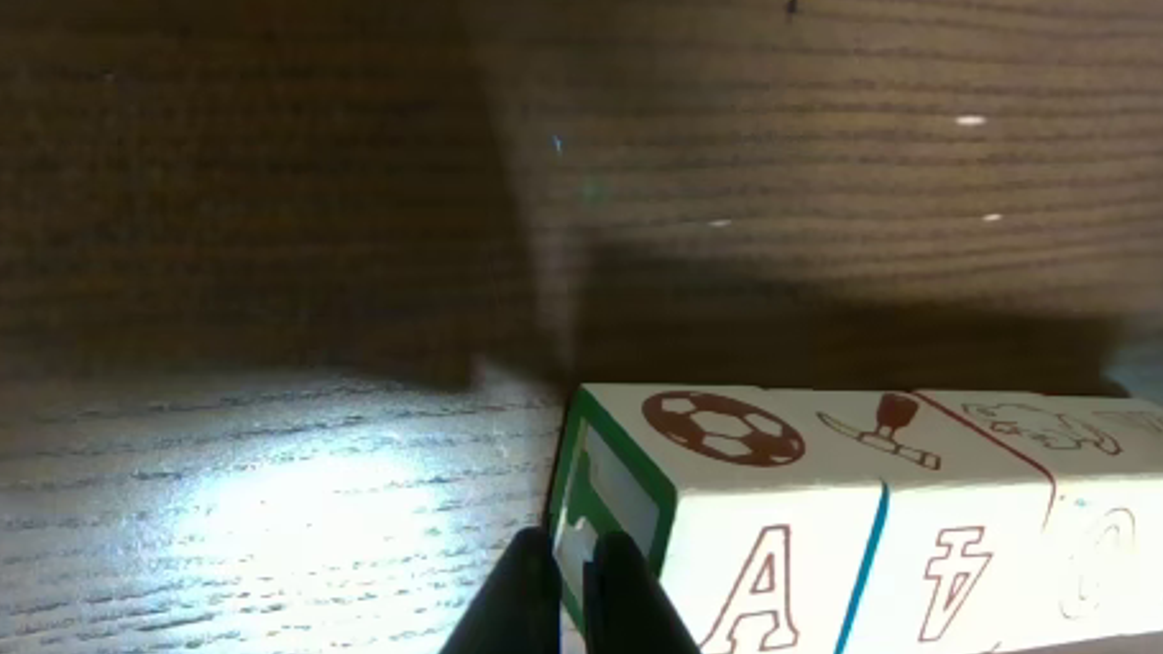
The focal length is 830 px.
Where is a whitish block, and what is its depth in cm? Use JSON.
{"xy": [688, 468], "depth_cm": 9.6}
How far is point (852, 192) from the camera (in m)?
0.12
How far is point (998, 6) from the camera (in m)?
0.12
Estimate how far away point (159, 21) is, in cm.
8.5
